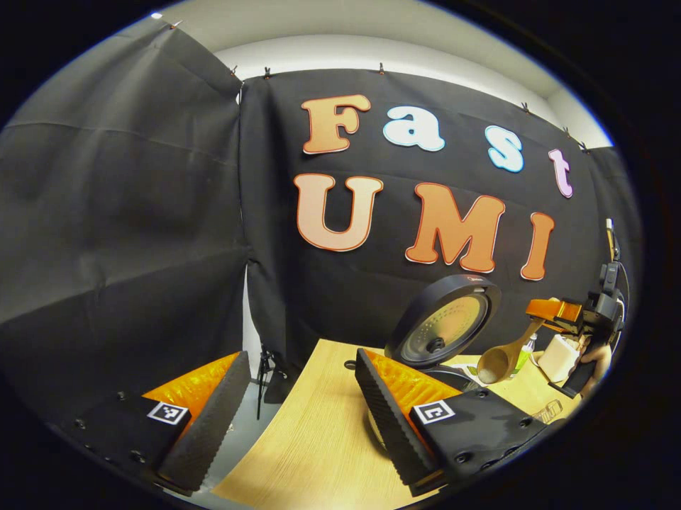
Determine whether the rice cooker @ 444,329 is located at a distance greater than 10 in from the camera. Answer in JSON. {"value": true}
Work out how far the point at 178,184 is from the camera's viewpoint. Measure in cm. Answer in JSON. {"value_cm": 51}
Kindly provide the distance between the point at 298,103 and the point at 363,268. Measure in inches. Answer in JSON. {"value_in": 35}
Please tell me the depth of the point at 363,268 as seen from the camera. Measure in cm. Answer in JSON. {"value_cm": 88}
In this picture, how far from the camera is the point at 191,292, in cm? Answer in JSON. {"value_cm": 59}
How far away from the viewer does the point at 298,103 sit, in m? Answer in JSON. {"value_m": 0.79}
